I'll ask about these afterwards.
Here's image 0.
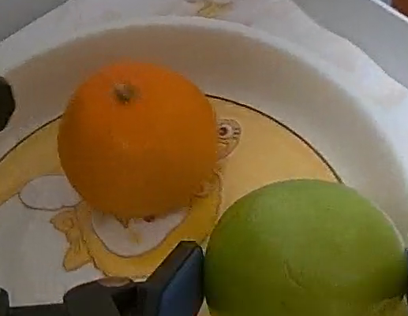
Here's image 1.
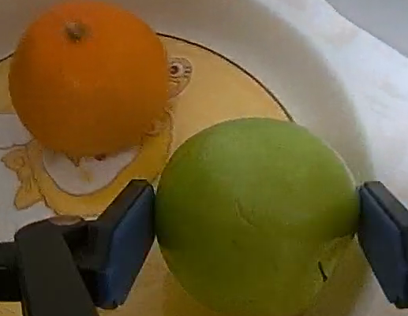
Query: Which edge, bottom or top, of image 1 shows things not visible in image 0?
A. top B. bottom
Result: B. bottom
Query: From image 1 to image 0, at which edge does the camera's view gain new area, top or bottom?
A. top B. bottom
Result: A. top
